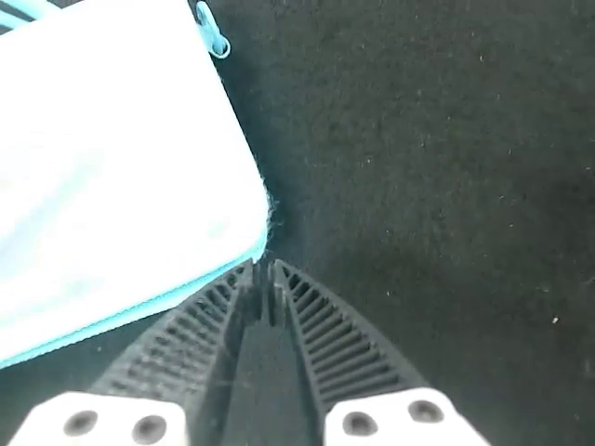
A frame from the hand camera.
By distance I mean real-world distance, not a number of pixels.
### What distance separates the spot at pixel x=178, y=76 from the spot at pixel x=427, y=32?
12.8 cm

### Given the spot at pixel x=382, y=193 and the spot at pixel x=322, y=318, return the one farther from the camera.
The spot at pixel x=382, y=193

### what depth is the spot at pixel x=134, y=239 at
18.1 cm

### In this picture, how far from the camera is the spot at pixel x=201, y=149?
18.8 cm

